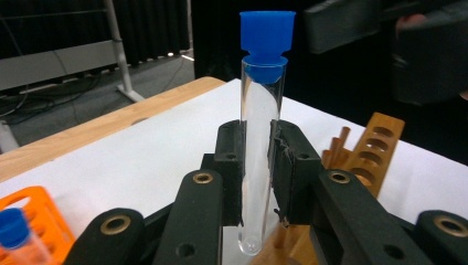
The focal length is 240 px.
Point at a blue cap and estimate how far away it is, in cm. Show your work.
Pixel: (13, 224)
Endpoints: (14, 209), (14, 247)
Apparent size = 247 - 209 = 38 px
Real size ~ 2.1 cm
Distance = focal length * real size / apparent size = 240 * 2.1 / 38 = 13.3 cm
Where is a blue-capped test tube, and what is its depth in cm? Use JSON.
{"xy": [265, 24], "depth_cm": 6.1}
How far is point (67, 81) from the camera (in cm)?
187.3
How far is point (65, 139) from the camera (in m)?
0.397
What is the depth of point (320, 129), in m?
0.423
